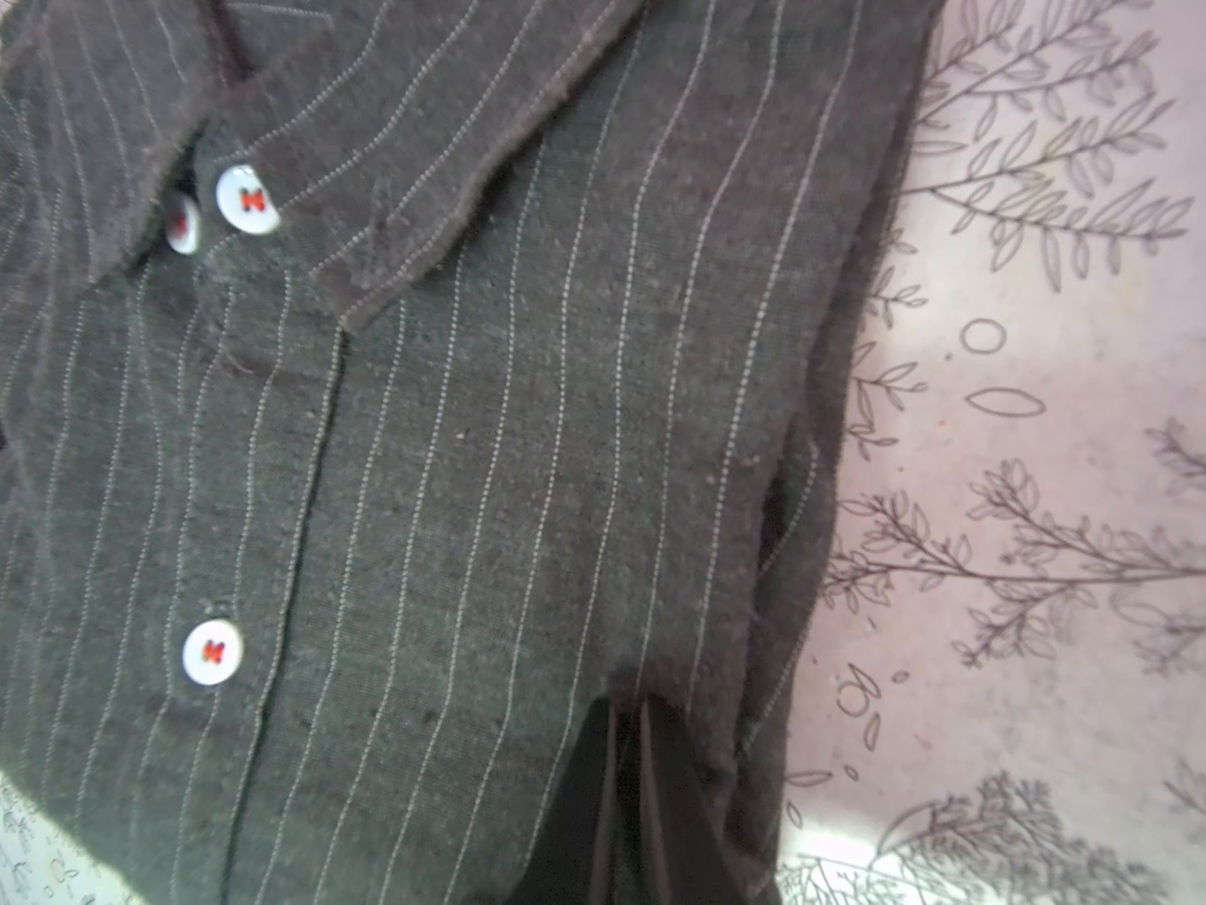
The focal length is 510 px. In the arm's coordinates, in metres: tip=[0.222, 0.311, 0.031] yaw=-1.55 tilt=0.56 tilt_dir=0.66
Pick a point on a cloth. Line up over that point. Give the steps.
Cloth: pixel (448, 431)
Going straight down, the gripper lands at: (649, 691)
Gap right in the picture ≈ -0.040 m
Gap up in the picture ≈ 0.053 m
Picture right, in the arm's axes = (cos(yaw), sin(yaw)) = (cos(-1.55), sin(-1.55)) = (0.021, -1.000)
Picture up, in the arm's axes = (-sin(yaw), cos(yaw)) = (1.000, 0.021)
Move = gap right · picture right + gap up · picture up = -0.040 · (0.021, -1.000) + 0.053 · (1.000, 0.021) = (0.052, 0.041) m
New position = tip + move = (0.222, 0.311) + (0.052, 0.041) = (0.274, 0.352) m
Length of the move = √(0.052² + 0.041²) = 0.066 m
Already lined up (within 0.02 m)? 0.066 ≥ 0.02, so no
